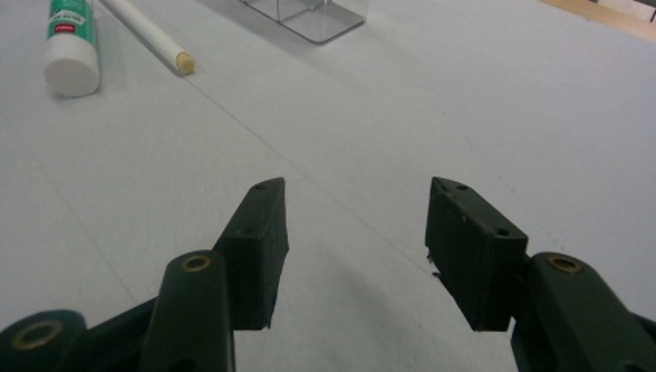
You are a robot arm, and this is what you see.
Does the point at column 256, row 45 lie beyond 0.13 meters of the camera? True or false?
True
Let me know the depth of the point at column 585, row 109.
22.0 centimeters
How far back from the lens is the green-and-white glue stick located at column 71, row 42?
19.2 centimeters
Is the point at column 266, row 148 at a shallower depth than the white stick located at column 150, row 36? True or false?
True
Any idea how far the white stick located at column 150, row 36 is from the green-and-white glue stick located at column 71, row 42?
4.9 centimeters
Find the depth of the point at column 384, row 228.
15.8 centimeters
